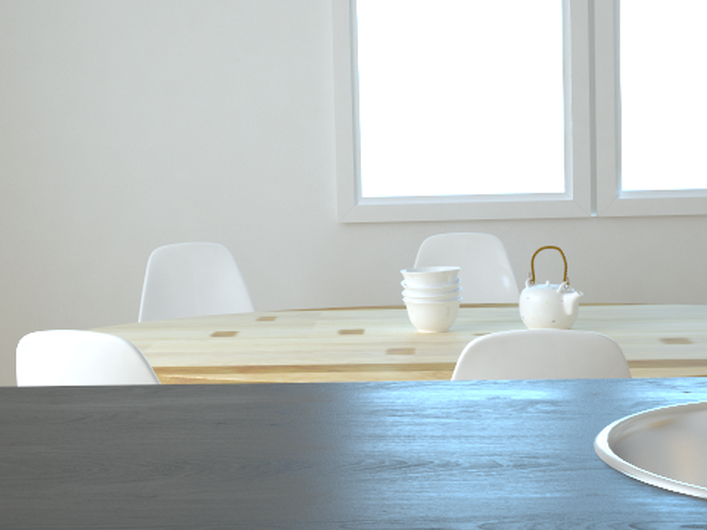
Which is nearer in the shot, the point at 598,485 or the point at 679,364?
the point at 598,485

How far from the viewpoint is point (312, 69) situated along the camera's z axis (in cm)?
483

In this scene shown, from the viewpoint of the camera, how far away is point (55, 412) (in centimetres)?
137

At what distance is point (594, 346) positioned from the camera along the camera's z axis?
217 centimetres

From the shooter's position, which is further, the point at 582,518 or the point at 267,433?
the point at 267,433

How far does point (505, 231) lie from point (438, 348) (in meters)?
1.87

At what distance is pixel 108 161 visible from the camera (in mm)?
4901

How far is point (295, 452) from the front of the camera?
46.3 inches

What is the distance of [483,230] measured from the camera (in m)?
4.86

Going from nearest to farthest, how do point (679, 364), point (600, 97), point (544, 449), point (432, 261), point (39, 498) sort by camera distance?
point (39, 498), point (544, 449), point (679, 364), point (432, 261), point (600, 97)

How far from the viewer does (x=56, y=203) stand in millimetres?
4929

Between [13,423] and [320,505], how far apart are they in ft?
1.47

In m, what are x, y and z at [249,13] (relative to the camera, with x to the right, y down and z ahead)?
(-0.39, -0.94, 4.82)

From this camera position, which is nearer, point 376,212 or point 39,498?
point 39,498

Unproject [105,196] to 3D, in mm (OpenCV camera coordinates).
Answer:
(-942, -260, 4916)

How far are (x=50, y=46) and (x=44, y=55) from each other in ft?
0.13

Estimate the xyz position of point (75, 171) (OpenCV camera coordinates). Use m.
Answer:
(-1.06, -0.36, 4.91)

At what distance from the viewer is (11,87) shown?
489 centimetres

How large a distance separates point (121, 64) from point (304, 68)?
2.27 ft

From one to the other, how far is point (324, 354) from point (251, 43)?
6.94 feet

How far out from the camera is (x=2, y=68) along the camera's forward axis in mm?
4888

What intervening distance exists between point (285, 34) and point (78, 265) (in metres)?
1.18

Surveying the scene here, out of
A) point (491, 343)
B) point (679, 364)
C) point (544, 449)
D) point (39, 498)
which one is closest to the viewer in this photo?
point (39, 498)
